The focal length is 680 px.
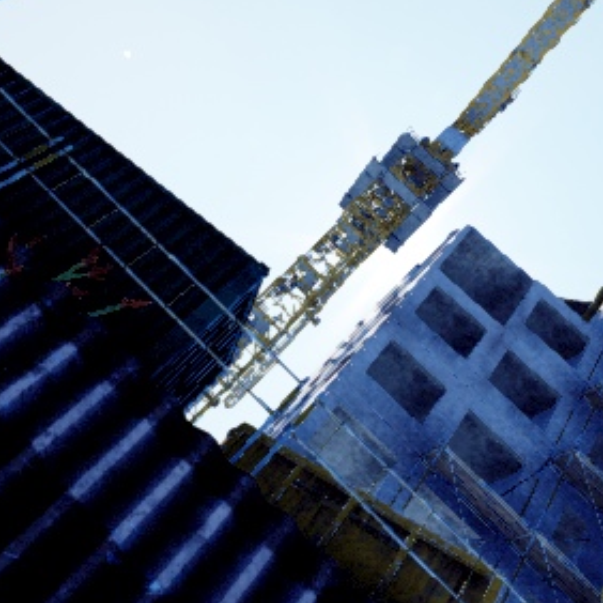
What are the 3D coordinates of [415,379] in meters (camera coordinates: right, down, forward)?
(4.69, 3.13, 29.82)

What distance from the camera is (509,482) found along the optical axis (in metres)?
29.3

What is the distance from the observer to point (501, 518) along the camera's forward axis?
83.3 ft

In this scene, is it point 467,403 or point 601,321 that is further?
point 601,321

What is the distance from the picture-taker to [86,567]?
5498mm

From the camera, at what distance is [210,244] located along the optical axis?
8829mm

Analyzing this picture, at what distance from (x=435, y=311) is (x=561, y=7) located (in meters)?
28.1

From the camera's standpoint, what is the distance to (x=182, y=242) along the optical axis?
8.72 meters

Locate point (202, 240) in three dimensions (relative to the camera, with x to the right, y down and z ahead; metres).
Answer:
(-1.31, -0.82, 8.78)

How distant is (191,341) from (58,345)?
1.95m

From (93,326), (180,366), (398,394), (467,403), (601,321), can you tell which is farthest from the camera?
(601,321)

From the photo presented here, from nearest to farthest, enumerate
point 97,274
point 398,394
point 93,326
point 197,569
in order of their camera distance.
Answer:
point 197,569 → point 93,326 → point 97,274 → point 398,394

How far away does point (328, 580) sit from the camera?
6.25 m

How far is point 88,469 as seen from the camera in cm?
584

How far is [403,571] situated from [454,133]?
51781mm

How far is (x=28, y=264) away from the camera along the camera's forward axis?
6.48m

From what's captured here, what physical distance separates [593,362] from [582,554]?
880cm

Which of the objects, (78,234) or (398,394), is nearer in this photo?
(78,234)

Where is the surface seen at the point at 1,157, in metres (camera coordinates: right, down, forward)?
(-4.00, -1.93, 8.63)

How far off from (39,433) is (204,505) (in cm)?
156

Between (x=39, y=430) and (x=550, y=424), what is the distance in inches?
1061

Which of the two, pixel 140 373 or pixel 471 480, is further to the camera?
pixel 471 480

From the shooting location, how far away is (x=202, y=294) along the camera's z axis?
832 cm
